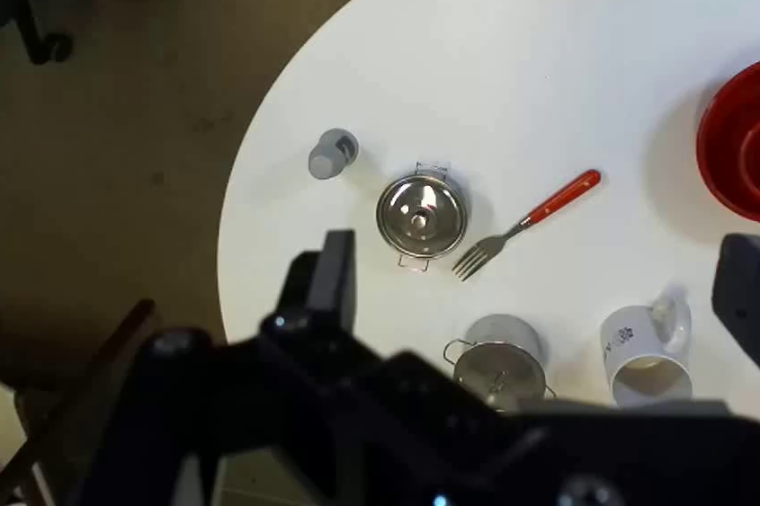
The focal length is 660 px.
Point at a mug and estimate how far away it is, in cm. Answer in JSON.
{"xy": [646, 332], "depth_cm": 70.2}
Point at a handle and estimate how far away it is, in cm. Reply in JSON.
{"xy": [585, 181], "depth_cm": 70.1}
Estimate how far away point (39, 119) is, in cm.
195.5
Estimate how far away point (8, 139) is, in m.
2.004
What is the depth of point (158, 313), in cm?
209.9
